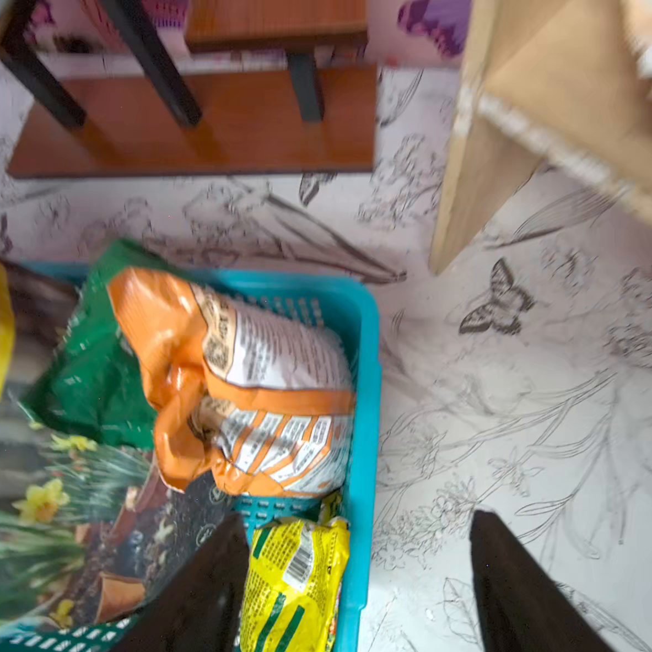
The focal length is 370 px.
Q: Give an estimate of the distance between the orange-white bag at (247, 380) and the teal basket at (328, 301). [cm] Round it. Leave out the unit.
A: 11
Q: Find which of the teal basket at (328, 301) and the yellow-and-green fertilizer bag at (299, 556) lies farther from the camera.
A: teal basket
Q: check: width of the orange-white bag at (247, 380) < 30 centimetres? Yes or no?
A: Yes.
